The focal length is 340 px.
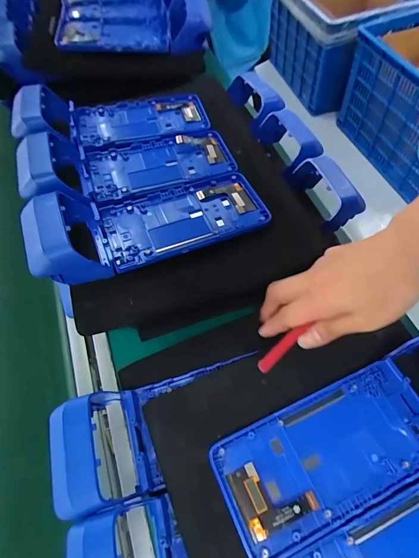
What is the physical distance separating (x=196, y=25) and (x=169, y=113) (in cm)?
14.6

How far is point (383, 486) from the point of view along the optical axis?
0.791 feet

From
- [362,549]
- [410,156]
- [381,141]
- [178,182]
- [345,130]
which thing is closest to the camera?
[362,549]

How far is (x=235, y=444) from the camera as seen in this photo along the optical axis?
258 millimetres

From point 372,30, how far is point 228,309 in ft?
5.32

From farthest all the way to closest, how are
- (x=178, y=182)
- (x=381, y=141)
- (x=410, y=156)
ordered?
(x=381, y=141), (x=410, y=156), (x=178, y=182)

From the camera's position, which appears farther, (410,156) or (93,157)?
(410,156)

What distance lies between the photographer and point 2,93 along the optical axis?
476 mm

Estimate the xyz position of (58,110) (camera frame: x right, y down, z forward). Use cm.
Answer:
(-18.9, -21.1, 42.0)

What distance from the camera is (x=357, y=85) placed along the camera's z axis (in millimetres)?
1457

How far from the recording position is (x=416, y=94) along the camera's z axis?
3.861ft

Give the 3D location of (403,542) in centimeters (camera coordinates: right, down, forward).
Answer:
(13.1, 17.8, 22.7)

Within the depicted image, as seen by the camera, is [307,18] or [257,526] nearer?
[257,526]

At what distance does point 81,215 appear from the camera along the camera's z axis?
0.33 m

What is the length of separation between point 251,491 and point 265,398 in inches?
2.70

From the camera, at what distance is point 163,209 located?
0.35m

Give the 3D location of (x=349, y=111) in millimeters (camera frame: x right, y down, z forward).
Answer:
(662, -795, 1593)

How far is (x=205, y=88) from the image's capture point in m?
0.51

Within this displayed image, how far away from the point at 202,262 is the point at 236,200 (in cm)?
7.7

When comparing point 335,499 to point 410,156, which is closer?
point 335,499

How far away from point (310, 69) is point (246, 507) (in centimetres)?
184.8

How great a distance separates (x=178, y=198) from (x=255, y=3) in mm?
946

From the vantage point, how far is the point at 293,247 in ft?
1.14
